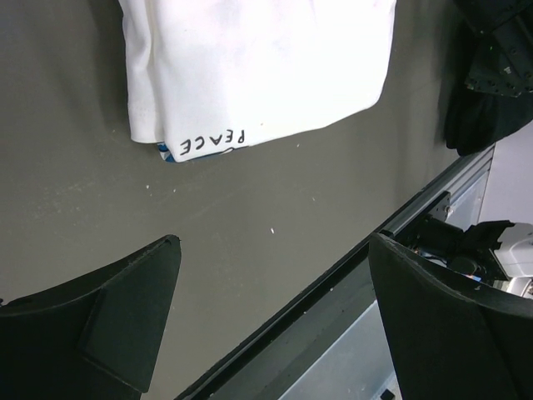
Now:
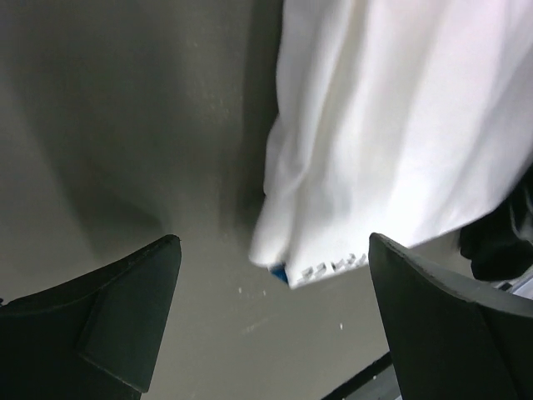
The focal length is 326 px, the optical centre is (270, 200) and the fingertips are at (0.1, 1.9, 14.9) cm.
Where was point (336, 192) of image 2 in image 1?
[182, 60]
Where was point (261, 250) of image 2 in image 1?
[137, 128]
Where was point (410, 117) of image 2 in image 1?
out of view
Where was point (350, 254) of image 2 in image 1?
[228, 130]
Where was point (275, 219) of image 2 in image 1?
[138, 94]
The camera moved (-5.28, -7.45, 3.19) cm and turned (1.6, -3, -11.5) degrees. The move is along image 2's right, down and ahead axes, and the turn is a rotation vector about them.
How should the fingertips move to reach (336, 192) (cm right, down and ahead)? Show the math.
Match in image 1: (182, 60)
Lens distortion: small
Without the rotation = (182, 60) rotated by (-1.6, 3, 11.5) degrees = (229, 59)
Disparity in y = 59 - 192 = -133 px
Pixels from centre = 59 - 200 = -141 px
Depth = (focal length * move down - pixels from centre * move ahead) / disparity = (326 * (-7.45) - (-141) * 3.19) / (-133) = (-2428.7 - (-449.79)) / (-133) = -1978.91 / (-133) = 14.9 cm
Right of the camera = (x - centre x) * depth / focal length = (336 - 270) * 14.9 / 326 = 3.0 cm
Down from the camera = (y - centre y) * depth / focal length = (192 - 200) * 14.9 / 326 = -0.4 cm
From the fingertips = (right, down, depth) - fingertips = (3.0, -0.4, 14.9) - (0.1, 1.9, 14.9) = (2.9, -2.3, 0.0) cm
Is that point where the fingertips would close? no
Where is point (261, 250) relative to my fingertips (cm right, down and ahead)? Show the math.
Match in image 1: (137, 128)
Lens distortion: small
Without the rotation = (137, 128) rotated by (-1.6, 3, 11.5) degrees = (173, 116)
Disparity in y = 116 - 250 = -134 px
Pixels from centre = 116 - 200 = -84 px
Depth = (focal length * move down - pixels from centre * move ahead) / disparity = (326 * (-7.45) - (-84) * 3.19) / (-134) = (-2428.7 - (-267.96)) / (-134) = -2160.74 / (-134) = 16.1 cm
Right of the camera = (x - centre x) * depth / focal length = (261 - 270) * 16.1 / 326 = -0.4 cm
Down from the camera = (y - centre y) * depth / focal length = (250 - 200) * 16.1 / 326 = 2.5 cm
From the fingertips = (right, down, depth) - fingertips = (-0.4, 2.5, 16.1) - (0.1, 1.9, 14.9) = (-0.5, 0.6, 1.2) cm
Is that point where the fingertips would close? maybe
